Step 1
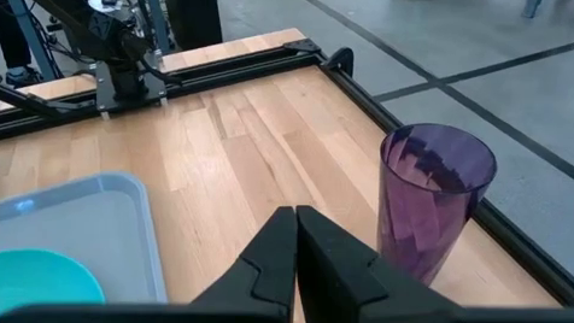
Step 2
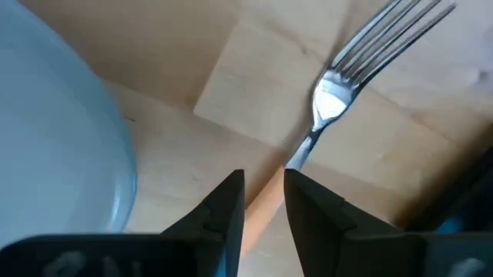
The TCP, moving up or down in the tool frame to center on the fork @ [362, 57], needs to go 50 millimetres up.
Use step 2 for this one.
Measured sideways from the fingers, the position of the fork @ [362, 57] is 46 millimetres right.
